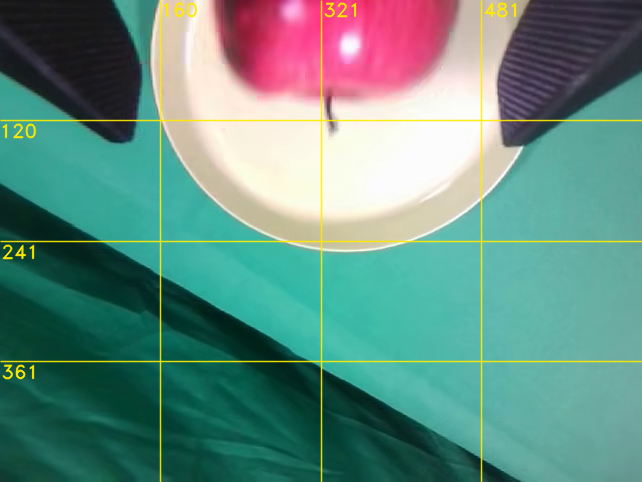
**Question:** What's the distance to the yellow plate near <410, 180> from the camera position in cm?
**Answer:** around 28.8 centimetres

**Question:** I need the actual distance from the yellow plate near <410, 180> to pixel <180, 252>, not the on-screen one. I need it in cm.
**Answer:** around 16.1 centimetres

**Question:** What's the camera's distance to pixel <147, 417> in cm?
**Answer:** around 32.4 centimetres

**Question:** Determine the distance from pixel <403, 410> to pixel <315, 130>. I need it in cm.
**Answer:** around 28.1 centimetres

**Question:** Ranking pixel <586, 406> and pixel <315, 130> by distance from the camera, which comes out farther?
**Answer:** pixel <586, 406>

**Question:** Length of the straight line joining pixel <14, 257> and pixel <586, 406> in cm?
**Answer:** around 45.8 centimetres

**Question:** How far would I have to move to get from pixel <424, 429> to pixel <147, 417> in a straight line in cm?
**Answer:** around 28.6 centimetres

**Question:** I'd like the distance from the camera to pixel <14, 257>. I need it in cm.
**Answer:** around 32.7 centimetres

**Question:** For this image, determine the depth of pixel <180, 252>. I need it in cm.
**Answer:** around 33.6 centimetres

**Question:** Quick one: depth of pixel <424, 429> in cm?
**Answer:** around 49.7 centimetres

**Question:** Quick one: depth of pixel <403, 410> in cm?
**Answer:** around 44.5 centimetres

